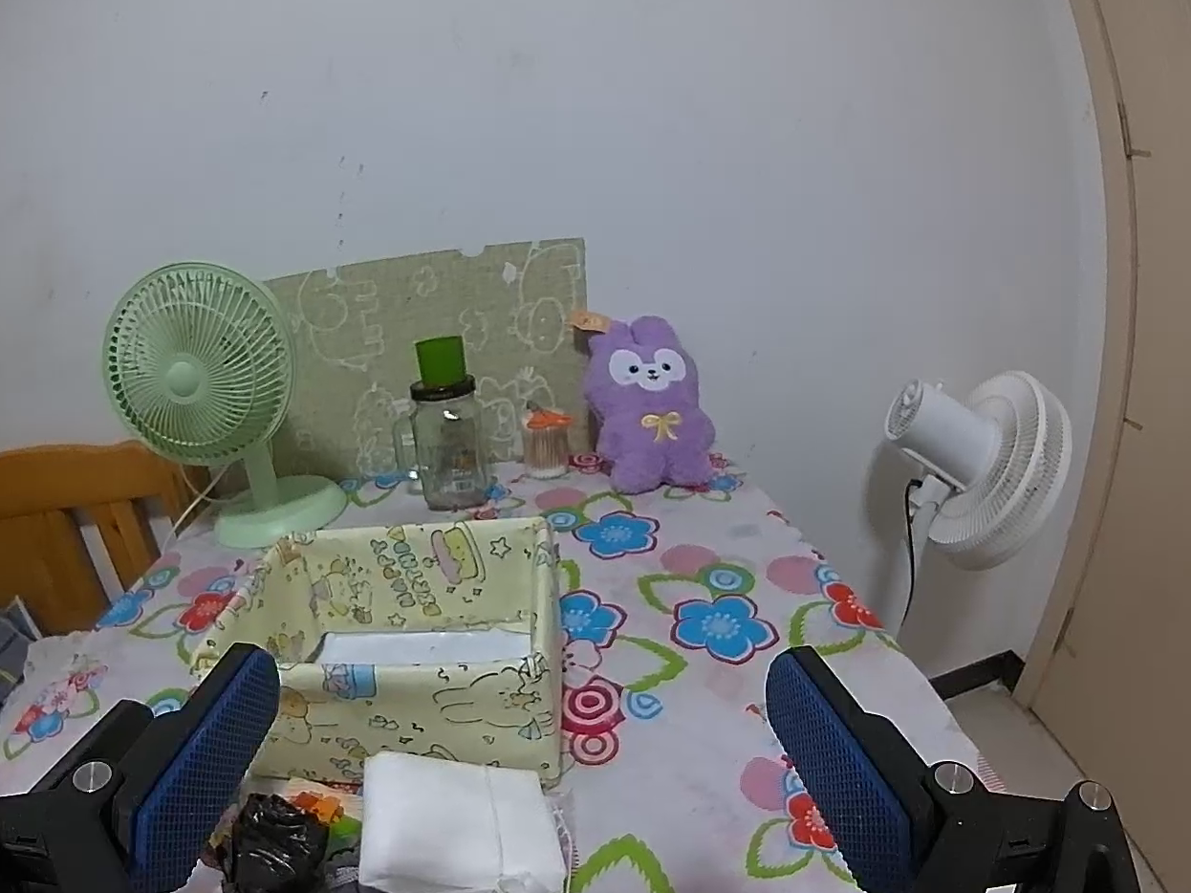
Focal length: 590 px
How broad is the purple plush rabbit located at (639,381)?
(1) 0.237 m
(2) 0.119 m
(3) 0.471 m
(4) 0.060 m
2
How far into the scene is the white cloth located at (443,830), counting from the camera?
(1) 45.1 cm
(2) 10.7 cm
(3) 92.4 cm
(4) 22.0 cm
4
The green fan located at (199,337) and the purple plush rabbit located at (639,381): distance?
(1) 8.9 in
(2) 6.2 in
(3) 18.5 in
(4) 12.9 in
3
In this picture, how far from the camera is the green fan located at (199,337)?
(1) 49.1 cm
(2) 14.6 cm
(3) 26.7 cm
1
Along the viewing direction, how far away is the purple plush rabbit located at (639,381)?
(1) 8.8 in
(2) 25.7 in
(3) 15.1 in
2
